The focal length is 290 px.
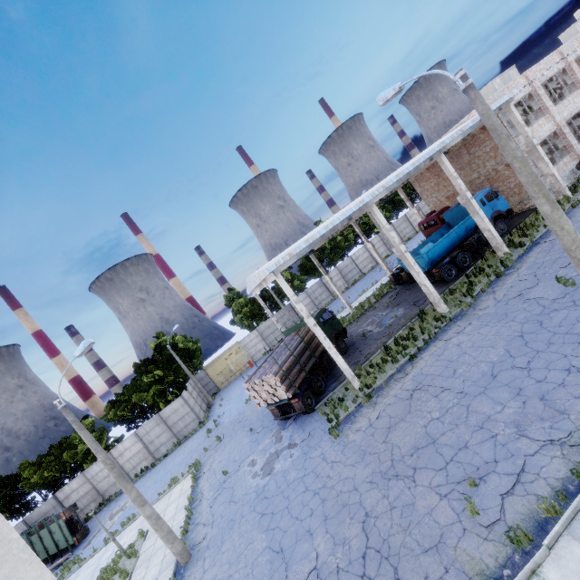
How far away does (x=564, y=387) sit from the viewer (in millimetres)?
8484

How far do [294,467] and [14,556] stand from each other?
488 inches

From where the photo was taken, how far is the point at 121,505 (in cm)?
2452

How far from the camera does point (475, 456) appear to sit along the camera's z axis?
840 centimetres

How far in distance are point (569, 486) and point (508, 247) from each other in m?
17.0

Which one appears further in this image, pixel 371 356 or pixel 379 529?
pixel 371 356

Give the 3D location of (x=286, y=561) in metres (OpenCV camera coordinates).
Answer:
(-0.10, 8.80, 9.40)

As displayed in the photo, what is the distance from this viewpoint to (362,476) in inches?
411

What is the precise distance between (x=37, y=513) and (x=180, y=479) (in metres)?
18.1

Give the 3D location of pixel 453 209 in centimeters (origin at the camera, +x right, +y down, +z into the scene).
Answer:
(1287, -631, 2281)

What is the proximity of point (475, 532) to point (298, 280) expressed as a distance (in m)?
39.9

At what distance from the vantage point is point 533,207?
23.0 meters

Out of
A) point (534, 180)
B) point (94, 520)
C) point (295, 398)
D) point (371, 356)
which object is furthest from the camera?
point (94, 520)

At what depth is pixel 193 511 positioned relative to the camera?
15969mm

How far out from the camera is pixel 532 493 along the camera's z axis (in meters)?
6.75

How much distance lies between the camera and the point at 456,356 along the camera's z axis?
42.5 ft

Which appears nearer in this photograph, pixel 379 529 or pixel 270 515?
pixel 379 529

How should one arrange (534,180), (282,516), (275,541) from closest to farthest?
(534,180) < (275,541) < (282,516)

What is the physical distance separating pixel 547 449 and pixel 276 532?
9.24 metres

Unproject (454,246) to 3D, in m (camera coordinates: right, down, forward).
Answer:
(12.19, -3.19, 21.48)

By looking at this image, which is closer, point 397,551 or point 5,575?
point 397,551

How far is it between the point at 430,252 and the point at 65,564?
33655mm

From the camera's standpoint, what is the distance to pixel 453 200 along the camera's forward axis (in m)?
28.5
